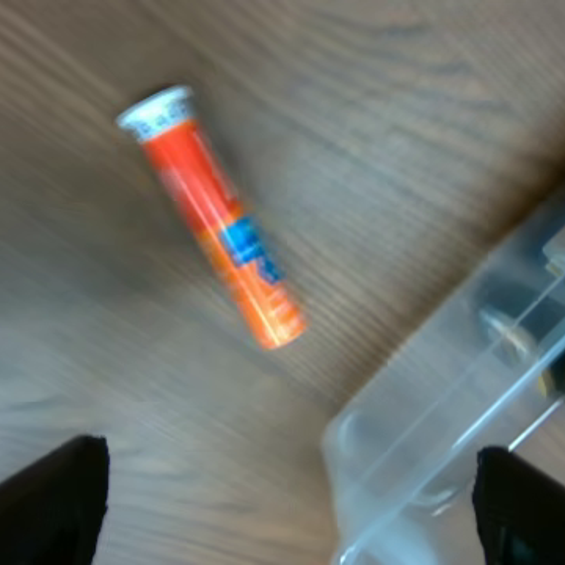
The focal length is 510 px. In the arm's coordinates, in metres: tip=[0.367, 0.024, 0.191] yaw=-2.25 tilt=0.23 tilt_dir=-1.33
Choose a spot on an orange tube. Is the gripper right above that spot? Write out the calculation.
Orange tube: at (159, 120)
Where the gripper would land: (240, 260)
Error right in the image ≈ -0.036 m
Error up in the image ≈ 0.067 m
Image right, in the arm's axes = (cos(yaw), sin(yaw)) = (cos(-2.25), sin(-2.25)) = (-0.628, -0.778)
Image up, in the arm's axes = (-sin(yaw), cos(yaw)) = (0.778, -0.628)
Move = error right * image right + error up * image up = -0.036 * (-0.628, -0.778) + 0.067 * (0.778, -0.628) = (0.075, -0.014) m
New position = tip + move = (0.367, 0.024) + (0.075, -0.014) = (0.442, 0.010) m
Distance to move = sqrt(0.075^2 + (-0.014)^2) = 0.076 m
Lined up (within 0.02 m)? 0.076 >= 0.02, so no
